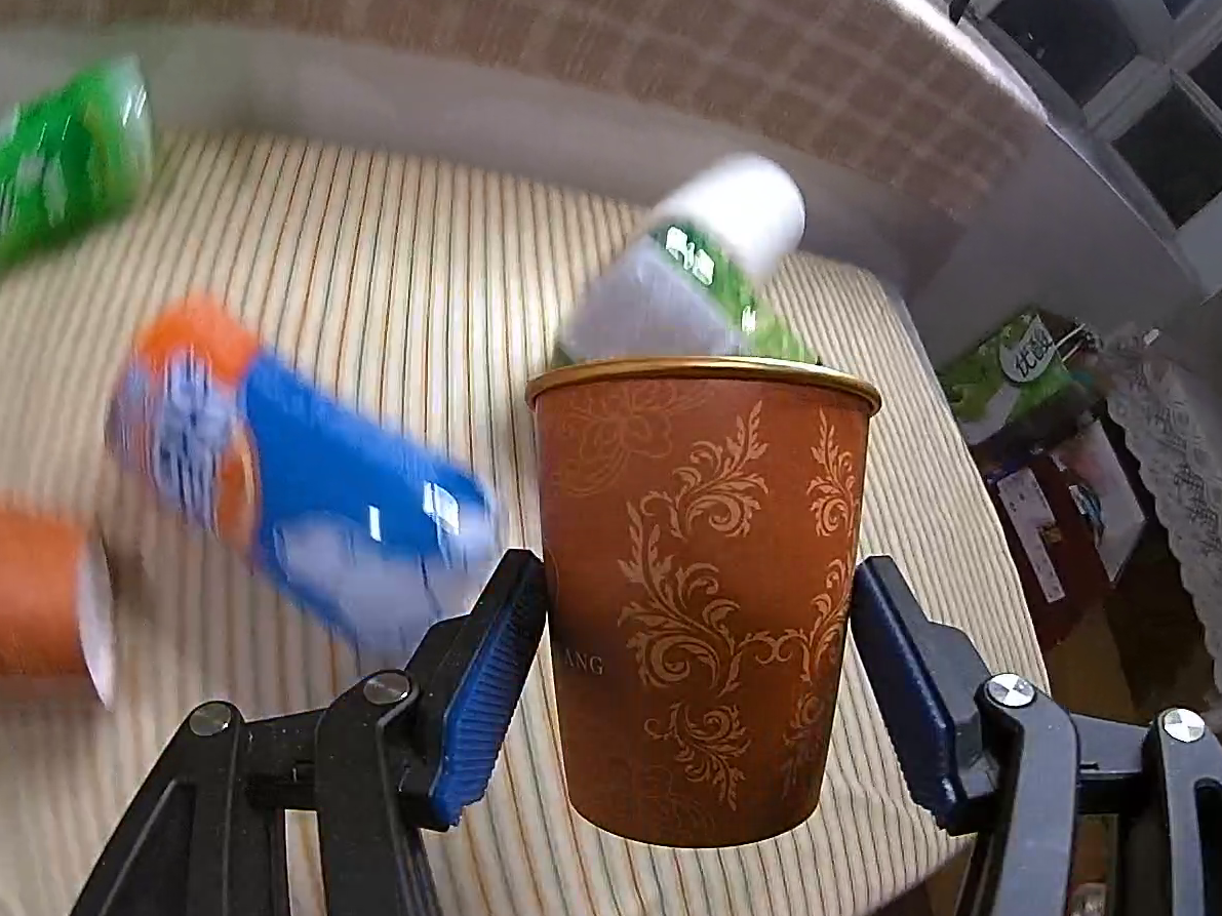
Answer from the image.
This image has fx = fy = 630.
Across, is the patterned cup at (700, 490) bigger than 2.7 centimeters? (yes/no)
yes

Depth comparison between the patterned cup at (700, 490) and the bottle at (677, 291): which is farther?
the bottle

What distance separates the patterned cup at (700, 490) from the bottle at (677, 291)?
15.4 centimeters

